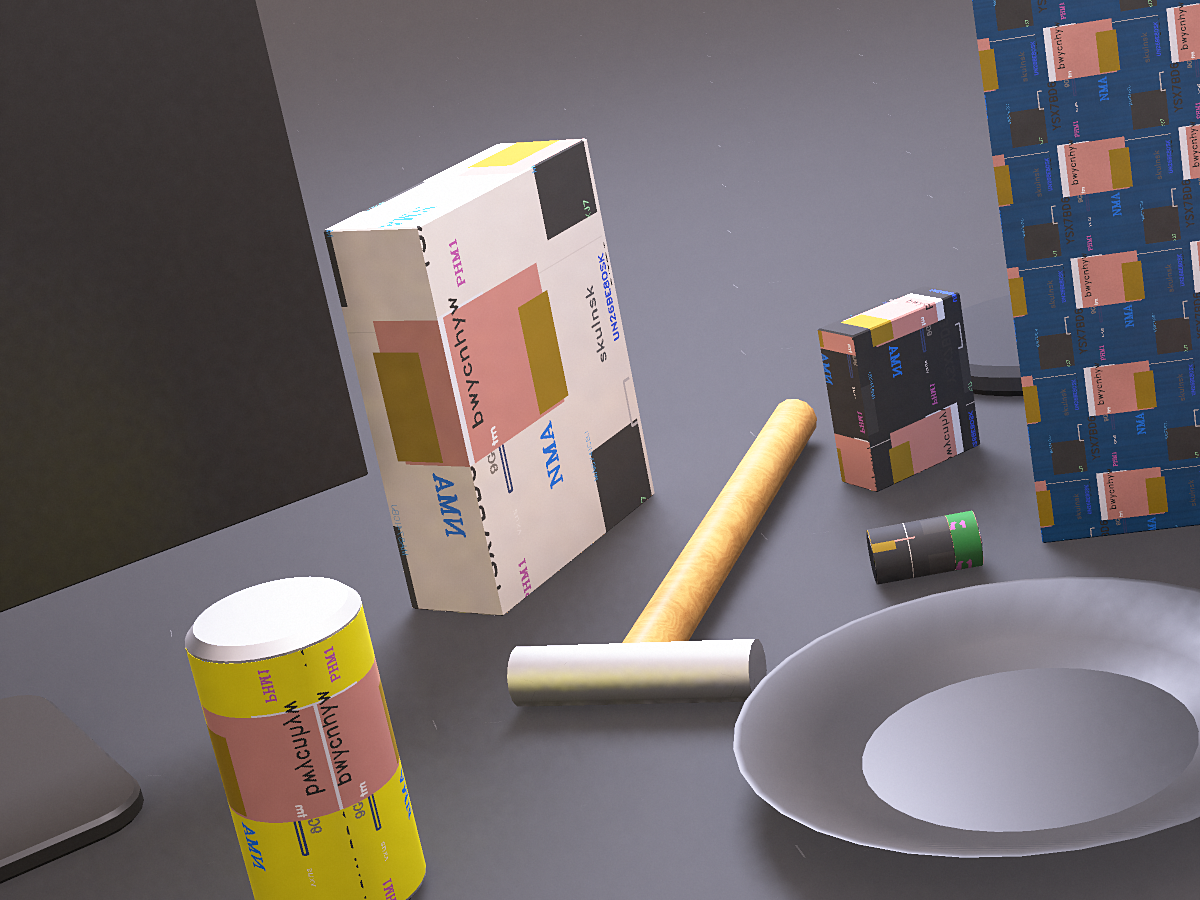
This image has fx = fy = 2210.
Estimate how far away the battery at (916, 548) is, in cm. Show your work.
Physical span: about 5.2 cm
Opposite edges: (870, 557), (981, 537)
Apparent span = sqrt((981 - 870)^2 + (557 - 537)^2) = 113 px
Distance = focal length * physical span / apparent span = 2210 * 5.2 / 113 = 101.7 cm
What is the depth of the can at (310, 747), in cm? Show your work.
Physical span: about 6.4 cm
Opposite edges: (219, 770), (391, 727)
Apparent span = sqrt((391 - 219)^2 + (770 - 727)^2) = 177 px
Distance = focal length * physical span / apparent span = 2210 * 6.4 / 177 = 79.9 cm
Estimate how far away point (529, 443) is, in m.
1.090
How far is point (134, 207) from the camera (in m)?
0.968
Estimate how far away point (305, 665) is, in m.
0.785
